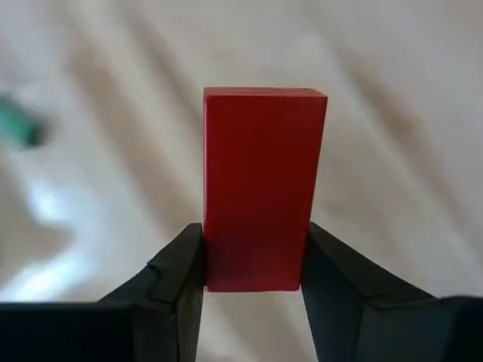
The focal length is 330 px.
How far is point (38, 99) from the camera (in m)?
0.298
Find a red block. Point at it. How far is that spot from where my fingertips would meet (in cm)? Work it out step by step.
Where the fingertips would meet: pixel (251, 240), depth ≈ 11.0 cm
Red block: pixel (263, 121), depth ≈ 7.9 cm
Forward = object depth - fingertip depth = 7.9 - 11.0 = -3.1 cm
Right of the fingertips ≈ 0.0 cm
Down from the fingertips ≈ -3.4 cm
Straight-line distance = √(forward² + right² + down²) = √((-3.1)² + 0.0² + (-3.4)²) = 4.6 cm
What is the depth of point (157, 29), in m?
0.244
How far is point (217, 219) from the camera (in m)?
0.089
